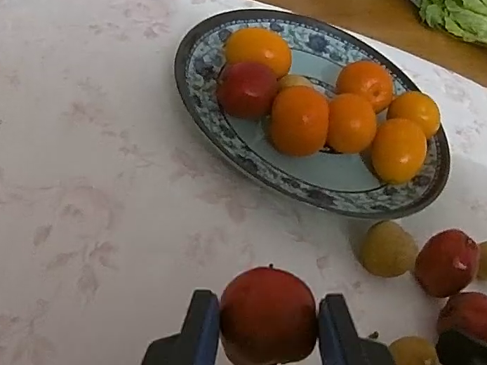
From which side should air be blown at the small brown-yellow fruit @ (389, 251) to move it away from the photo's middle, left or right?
left

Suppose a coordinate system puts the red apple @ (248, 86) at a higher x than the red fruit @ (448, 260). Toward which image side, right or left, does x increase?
left

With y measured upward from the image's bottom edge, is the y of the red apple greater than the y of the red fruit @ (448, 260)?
yes

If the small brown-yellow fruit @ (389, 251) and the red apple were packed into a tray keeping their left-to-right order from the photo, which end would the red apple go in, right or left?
left

